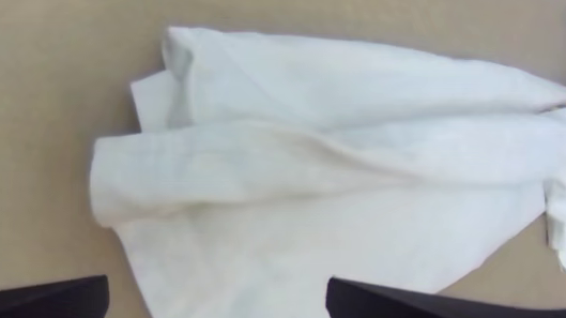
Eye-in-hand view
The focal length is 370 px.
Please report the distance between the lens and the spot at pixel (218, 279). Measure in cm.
Maybe 15.2 centimetres.
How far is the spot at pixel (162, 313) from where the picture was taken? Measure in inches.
It's 5.5 inches away.
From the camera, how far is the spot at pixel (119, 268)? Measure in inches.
6.5 inches from the camera.
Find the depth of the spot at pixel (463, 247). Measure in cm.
Approximately 25.0 centimetres.
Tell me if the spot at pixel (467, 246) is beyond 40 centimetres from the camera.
no
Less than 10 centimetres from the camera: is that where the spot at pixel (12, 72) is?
no
